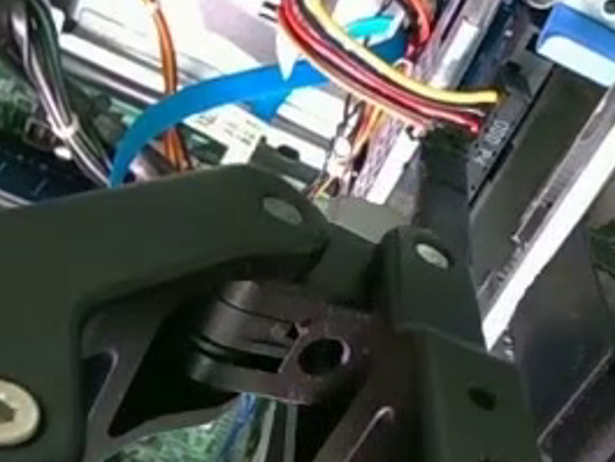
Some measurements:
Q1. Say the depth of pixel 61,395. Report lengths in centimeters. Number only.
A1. 7

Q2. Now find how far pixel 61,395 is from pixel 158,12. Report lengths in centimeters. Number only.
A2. 27

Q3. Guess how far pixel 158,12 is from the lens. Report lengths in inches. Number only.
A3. 13

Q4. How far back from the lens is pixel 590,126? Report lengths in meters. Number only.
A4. 0.19

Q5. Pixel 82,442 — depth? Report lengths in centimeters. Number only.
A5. 7

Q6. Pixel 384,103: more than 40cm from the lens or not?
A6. nope

